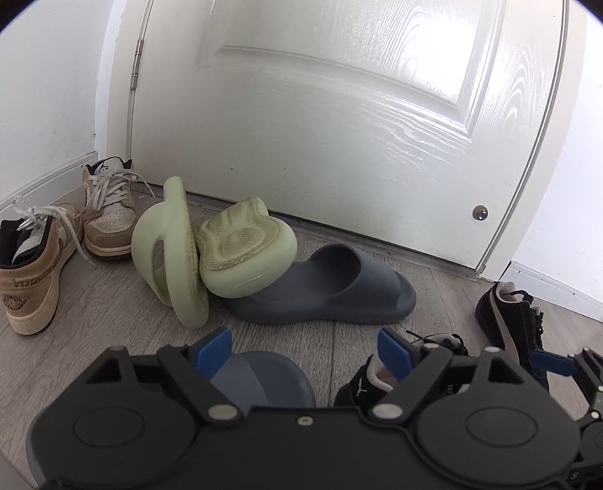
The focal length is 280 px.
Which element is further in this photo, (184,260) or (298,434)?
(184,260)

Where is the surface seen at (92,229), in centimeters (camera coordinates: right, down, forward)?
(-30.6, -4.5, 31.0)

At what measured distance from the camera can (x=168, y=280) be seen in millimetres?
226

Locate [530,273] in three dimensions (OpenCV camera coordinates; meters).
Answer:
(0.532, 0.030, 0.513)

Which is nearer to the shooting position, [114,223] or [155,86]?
[114,223]

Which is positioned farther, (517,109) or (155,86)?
(155,86)

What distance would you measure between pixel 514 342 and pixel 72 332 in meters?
0.557

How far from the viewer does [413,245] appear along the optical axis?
0.526 meters

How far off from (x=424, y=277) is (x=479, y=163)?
23.9 cm

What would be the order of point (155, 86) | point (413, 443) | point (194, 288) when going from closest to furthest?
point (413, 443) < point (194, 288) < point (155, 86)

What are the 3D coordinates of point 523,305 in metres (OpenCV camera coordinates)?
(0.322, 0.067, 0.323)

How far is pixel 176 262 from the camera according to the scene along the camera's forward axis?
22.8 centimetres

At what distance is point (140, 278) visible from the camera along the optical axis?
32.0cm

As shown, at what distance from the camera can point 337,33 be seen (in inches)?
13.25

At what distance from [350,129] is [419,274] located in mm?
288

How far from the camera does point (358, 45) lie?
13.56 inches

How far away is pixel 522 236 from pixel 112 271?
74.7cm

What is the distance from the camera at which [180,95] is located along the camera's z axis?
0.410m

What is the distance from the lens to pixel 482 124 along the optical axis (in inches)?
14.93

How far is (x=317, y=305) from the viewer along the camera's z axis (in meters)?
0.324

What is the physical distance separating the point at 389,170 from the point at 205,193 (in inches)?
13.79

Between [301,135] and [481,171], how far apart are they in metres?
0.333

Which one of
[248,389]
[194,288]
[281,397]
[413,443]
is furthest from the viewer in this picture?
[194,288]
